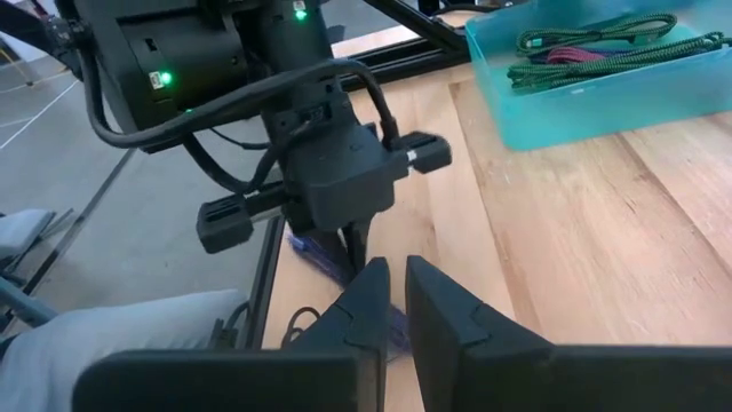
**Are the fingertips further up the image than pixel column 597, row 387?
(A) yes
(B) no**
A

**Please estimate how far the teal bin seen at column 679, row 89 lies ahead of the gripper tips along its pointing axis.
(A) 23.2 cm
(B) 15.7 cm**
A

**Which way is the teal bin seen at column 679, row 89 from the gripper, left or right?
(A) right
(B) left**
A

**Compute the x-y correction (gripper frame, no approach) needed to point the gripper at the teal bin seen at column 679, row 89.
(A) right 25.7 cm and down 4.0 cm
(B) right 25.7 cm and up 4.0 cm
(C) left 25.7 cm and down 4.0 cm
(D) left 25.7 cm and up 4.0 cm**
B

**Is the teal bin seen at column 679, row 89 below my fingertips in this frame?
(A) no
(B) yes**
A

